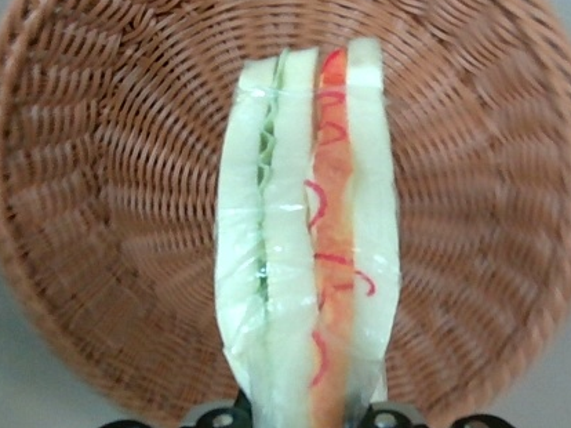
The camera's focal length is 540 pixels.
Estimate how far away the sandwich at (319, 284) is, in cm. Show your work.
Actual span ≈ 4.6 cm
Endpoints: (216, 288), (400, 281)
Apparent span = sqrt((400 - 216)^2 + (288 - 281)^2) = 184 px
Distance from the camera = focal length * actual span / apparent span = 540 * 4.6 / 184 = 13.5 cm
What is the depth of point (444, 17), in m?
0.243
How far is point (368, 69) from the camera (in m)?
0.151
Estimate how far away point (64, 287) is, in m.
0.282
